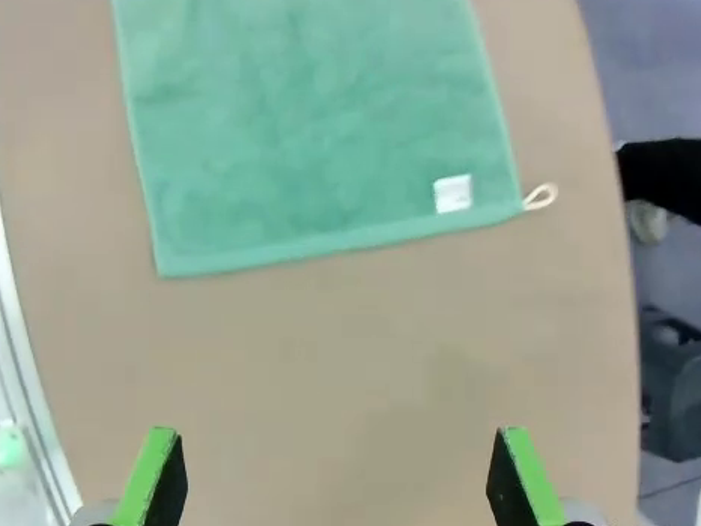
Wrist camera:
[request] Tell me if the point at 209,260 is nearer to the camera than 40 inches. (yes/no)
[reply] yes
[request] Pick the farther one: the point at 664,33 or the point at 248,128. Tell me briefly.
[reply] The point at 664,33 lies farther out.
[request] i need the depth for the point at 291,179
[inches] Tell me briefly.
[reply] It's about 18.7 inches away.
